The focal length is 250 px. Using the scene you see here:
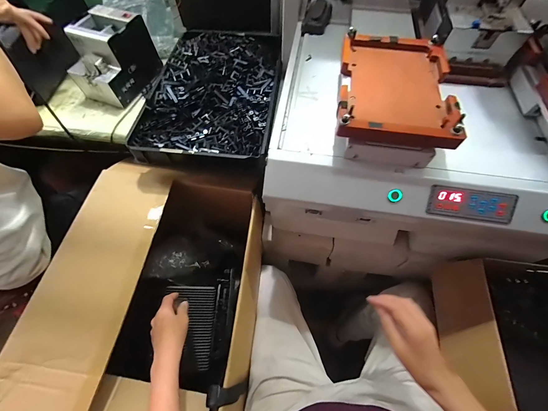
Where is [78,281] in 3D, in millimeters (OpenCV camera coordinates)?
(-365, 142, 465)

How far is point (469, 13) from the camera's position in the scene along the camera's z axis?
16.42 inches

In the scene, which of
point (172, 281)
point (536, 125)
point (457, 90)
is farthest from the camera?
point (172, 281)

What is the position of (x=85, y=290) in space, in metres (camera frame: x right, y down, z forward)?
(-0.349, 0.157, 0.463)

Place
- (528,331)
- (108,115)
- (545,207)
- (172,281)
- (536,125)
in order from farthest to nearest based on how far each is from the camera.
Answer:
(172,281) → (108,115) → (528,331) → (536,125) → (545,207)

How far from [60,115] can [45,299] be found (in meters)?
0.45

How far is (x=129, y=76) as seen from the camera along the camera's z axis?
0.62 m

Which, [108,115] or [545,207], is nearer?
[545,207]

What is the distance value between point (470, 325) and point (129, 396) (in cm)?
78.6

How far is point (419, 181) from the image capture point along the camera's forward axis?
360mm

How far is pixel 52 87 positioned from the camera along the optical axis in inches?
26.51

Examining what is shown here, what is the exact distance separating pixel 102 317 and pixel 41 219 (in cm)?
40.0

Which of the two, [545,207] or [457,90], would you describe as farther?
[457,90]

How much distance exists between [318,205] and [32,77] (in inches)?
30.45

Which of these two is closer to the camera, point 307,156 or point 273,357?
point 307,156

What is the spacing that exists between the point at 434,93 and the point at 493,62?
17.0 cm

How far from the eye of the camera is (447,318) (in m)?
0.67

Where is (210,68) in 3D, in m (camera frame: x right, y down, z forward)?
(-0.155, -0.332, 0.603)

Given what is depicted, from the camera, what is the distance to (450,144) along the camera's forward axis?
321mm

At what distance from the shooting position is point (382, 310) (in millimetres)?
411

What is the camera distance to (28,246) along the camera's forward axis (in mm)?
635

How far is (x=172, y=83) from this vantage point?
59.8cm

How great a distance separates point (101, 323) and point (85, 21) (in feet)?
2.23
